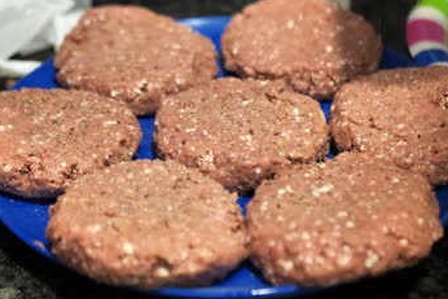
Where along the depth axis is the ground meat patty at (148, 225), counting from the camera? Give it in centimeters. Number only. 52.8
Where along the depth axis is the surface at (126, 29), counting from the camera? Give it in centimeters. Number only. 70.6
Where along the depth axis is the surface at (48, 4), counting from the camera? Give it in centimeters. Number only. 77.2
Where along the depth axis is the surface at (414, 140), counting from the camera? Give it in centimeters. Number only. 58.8
Where along the depth axis is the surface at (49, 97), counting from the camera? Give it in centimeters. Number only. 63.8
